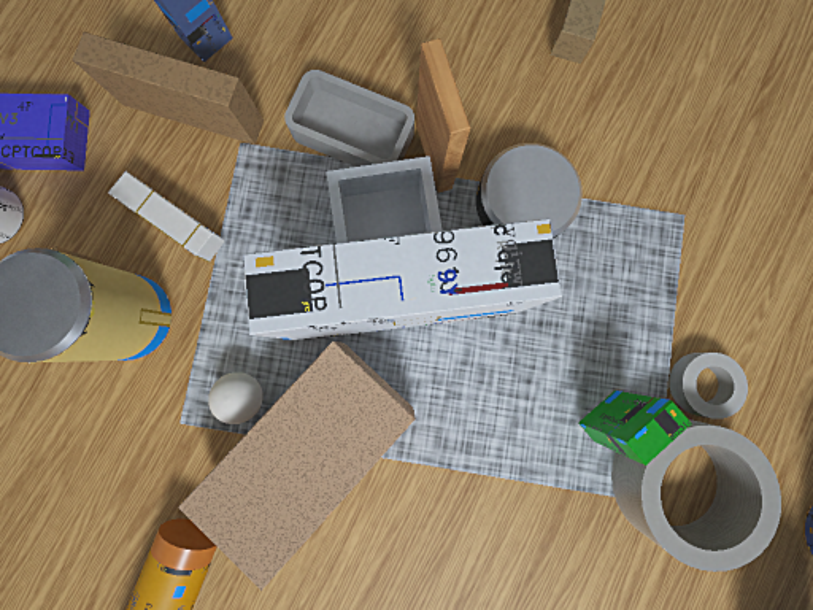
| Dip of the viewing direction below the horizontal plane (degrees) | 84° |
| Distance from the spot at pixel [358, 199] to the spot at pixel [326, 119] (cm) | 8.1cm |
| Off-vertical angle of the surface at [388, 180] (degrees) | 1° |
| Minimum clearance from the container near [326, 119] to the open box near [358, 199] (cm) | 0.6cm |
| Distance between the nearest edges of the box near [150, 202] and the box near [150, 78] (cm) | 6.3cm |
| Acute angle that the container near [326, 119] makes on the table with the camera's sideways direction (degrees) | 23° |
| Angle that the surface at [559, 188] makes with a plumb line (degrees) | 90° |
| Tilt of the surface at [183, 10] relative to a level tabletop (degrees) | 90° |
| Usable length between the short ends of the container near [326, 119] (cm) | 9.2cm |
